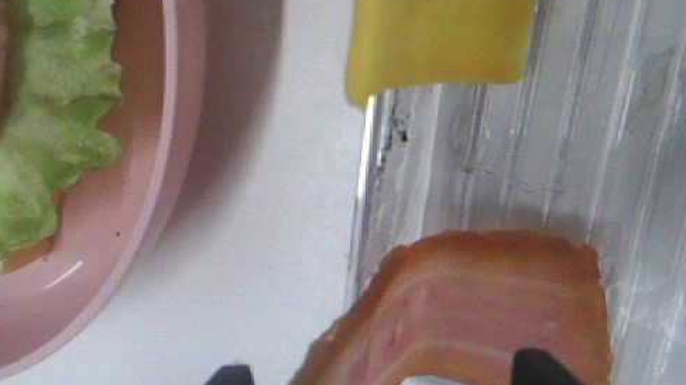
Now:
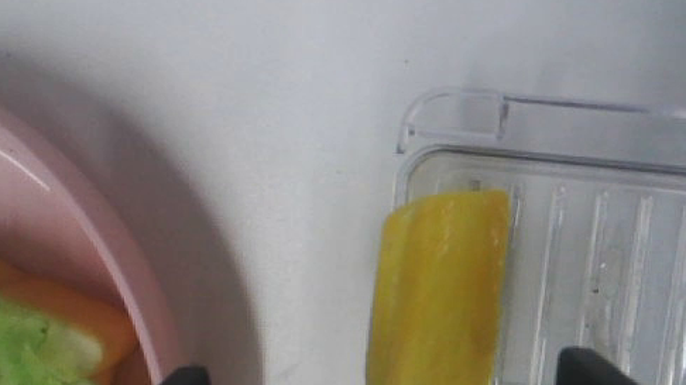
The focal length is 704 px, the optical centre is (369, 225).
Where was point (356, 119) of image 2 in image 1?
out of view
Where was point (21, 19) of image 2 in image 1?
out of view
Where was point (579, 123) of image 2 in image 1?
out of view
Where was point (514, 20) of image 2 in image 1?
out of view
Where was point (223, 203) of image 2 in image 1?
out of view
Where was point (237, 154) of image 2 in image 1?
out of view
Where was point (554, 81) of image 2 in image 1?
out of view
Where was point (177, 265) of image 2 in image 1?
out of view
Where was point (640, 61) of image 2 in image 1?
out of view
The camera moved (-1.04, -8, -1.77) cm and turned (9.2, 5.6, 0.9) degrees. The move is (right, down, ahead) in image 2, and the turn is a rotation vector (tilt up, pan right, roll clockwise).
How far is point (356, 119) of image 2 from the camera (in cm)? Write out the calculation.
Match in image 1: out of view, so can't triangulate
Depth by eye: about 19.5 cm
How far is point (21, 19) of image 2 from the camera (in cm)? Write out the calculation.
Match in image 1: out of view, so can't triangulate
Depth by eye: about 20.4 cm
